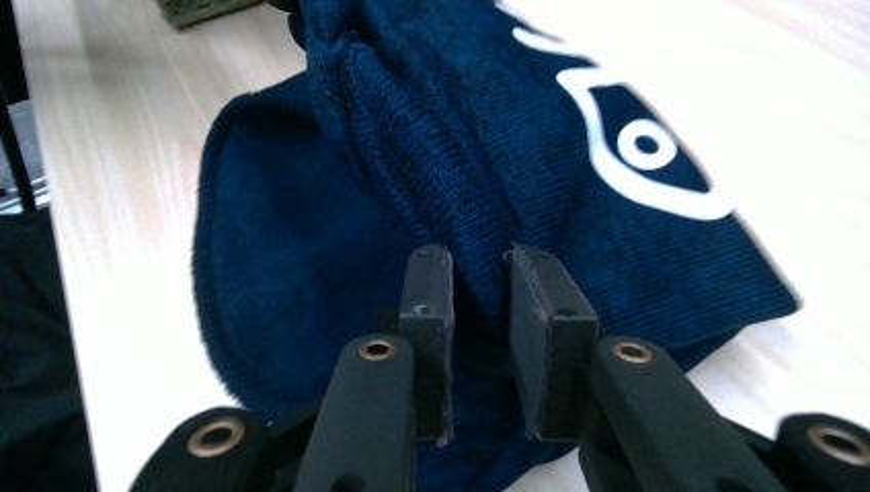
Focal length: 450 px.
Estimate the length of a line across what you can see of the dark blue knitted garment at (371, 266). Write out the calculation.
True size ≈ 17.7 cm
Endpoints: (213, 364), (639, 100)
Size in pixels = sqrt((639 - 213)^2 + (364 - 100)^2) = 501 px
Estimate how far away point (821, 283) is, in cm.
17.7
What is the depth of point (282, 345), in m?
0.16
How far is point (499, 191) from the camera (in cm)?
11.3
